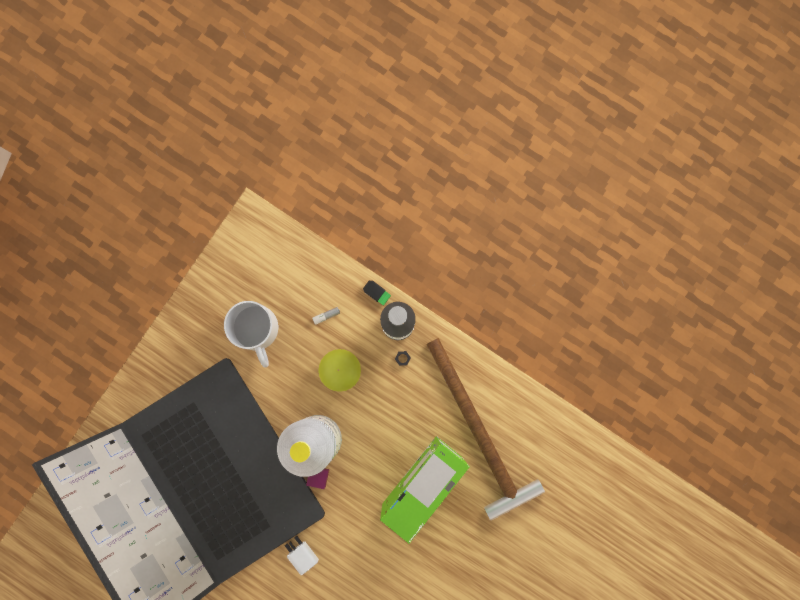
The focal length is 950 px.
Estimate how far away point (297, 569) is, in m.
1.677
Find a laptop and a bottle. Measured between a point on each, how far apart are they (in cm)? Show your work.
Laptop: at (180, 491), depth ≈ 171.0 cm
Bottle: at (398, 320), depth ≈ 151.7 cm
Gap in the image plane ≈ 50.0 cm
Depth gap = 171.0 - 151.7 = 19.3 cm
Distance = √(gap in the image plane² + depth gap²) = √(50.0² + 19.3²) = 53.6 cm
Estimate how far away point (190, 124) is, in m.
2.505
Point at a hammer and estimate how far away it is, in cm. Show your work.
Pixel: (483, 440)
Edges: (431, 341), (517, 506)
Apparent span = √((517 - 431)² + (506 - 341)²) = 186 px
Real span ≈ 33.1 cm
Distance = focal length · real span / apparent span = 950 · 33.1 / 186 = 169.1 cm
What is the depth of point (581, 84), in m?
2.514
